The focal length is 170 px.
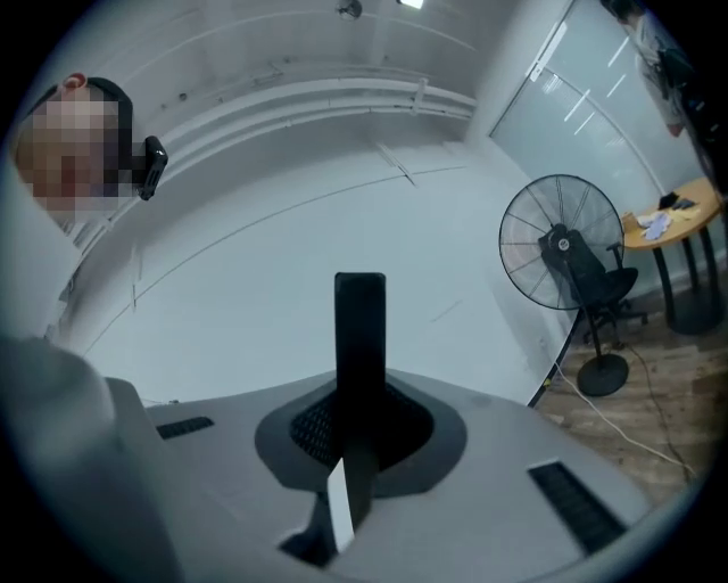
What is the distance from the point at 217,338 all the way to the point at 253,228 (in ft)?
2.400

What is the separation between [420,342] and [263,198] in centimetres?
147.8

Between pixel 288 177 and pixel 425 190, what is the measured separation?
1152 millimetres

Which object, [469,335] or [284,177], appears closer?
[469,335]

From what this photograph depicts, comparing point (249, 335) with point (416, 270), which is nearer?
point (249, 335)

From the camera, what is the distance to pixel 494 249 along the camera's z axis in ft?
3.954

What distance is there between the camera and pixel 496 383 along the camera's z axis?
88.9cm

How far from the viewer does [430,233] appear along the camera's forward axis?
1.160 meters

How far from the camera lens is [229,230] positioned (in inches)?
38.53

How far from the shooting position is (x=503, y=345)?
97.3 cm

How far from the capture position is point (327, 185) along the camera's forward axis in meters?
1.200

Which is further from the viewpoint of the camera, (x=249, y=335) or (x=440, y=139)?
(x=440, y=139)

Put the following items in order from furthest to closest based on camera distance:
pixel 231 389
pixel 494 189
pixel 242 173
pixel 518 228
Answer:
pixel 494 189
pixel 242 173
pixel 518 228
pixel 231 389

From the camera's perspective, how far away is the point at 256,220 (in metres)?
1.026

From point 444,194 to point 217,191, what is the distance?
1967mm

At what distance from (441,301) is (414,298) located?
0.606 feet

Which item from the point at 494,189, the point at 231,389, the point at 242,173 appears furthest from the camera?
the point at 494,189

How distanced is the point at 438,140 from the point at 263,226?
7.357 ft

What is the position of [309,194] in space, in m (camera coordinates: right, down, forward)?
(-0.410, -0.689, 1.141)

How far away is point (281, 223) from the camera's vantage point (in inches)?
41.10

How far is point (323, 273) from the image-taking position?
0.980m

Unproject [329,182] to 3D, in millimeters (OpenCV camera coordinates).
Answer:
(-287, -826, 1215)

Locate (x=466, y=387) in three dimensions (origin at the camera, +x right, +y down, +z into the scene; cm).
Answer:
(60.9, 60.2, 86.7)
